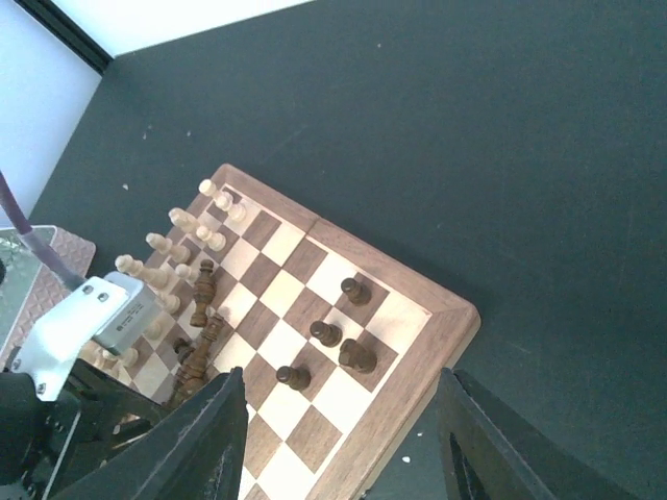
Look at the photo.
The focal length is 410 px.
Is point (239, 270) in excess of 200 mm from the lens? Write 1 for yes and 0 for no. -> 1
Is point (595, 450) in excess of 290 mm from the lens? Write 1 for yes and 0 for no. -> 0
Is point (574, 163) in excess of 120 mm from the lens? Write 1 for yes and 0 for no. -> 1
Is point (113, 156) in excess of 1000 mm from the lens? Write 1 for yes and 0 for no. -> 0
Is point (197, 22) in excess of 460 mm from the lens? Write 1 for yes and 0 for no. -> 1
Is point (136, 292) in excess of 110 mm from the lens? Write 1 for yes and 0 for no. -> 1
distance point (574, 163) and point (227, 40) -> 478 mm
